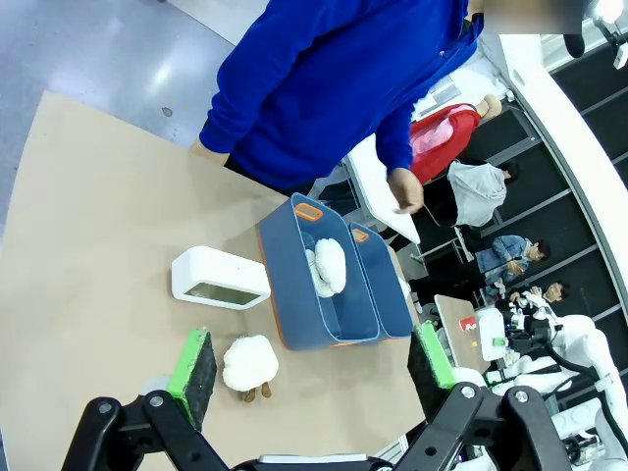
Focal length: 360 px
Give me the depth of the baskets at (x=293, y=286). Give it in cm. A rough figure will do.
It's about 58 centimetres away.

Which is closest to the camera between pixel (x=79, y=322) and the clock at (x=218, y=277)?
Pixel (x=79, y=322) is in front.

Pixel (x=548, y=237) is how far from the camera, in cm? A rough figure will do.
Roughly 391 centimetres from the viewpoint.

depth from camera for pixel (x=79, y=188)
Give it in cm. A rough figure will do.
I'd estimate 38 centimetres.

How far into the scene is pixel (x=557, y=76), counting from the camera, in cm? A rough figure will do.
Around 379 centimetres.

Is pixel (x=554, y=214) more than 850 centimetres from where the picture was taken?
No.

